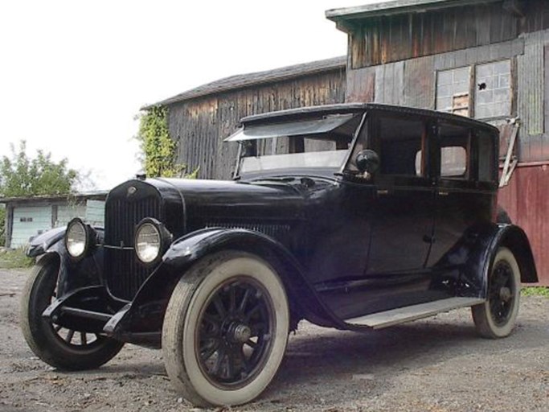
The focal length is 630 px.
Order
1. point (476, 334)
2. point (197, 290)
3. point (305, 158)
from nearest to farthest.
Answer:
point (197, 290) < point (305, 158) < point (476, 334)

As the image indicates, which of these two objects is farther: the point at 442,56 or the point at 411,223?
the point at 442,56

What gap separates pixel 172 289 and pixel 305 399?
3.40 feet

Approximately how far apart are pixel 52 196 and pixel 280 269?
21.0 meters

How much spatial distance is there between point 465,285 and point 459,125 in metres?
1.46

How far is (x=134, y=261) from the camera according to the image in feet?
13.6

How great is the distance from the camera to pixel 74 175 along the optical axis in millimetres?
35531

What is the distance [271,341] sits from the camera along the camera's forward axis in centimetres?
384

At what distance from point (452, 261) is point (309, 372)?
6.43ft

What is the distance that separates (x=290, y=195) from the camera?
447 cm

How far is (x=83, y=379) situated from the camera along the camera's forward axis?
4.23 metres

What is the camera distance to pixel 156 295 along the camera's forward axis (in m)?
3.77

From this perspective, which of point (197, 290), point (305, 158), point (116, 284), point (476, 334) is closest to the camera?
point (197, 290)

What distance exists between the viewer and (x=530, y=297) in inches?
386

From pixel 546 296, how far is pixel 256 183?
7.02m

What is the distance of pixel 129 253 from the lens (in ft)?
13.7

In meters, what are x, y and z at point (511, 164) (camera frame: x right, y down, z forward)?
(4.11, -0.72, 10.86)

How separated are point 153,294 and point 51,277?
4.06 feet

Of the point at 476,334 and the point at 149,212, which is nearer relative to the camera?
the point at 149,212

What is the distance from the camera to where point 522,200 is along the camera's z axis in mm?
10852

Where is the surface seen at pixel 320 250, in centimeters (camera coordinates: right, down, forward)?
(33, 32, 455)

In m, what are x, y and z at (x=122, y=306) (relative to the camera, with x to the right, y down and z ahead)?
(-1.02, 0.67, 4.22)

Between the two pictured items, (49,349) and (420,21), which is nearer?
(49,349)
